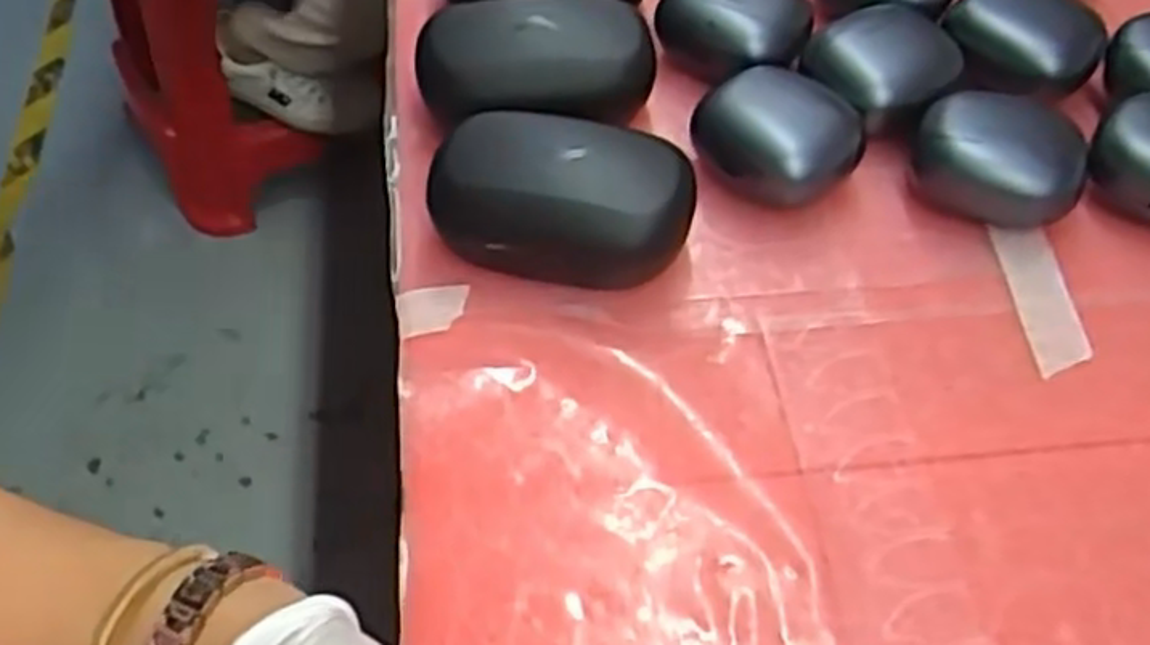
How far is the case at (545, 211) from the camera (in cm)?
36.4
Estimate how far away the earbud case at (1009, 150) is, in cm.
38.9
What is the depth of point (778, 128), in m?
0.382
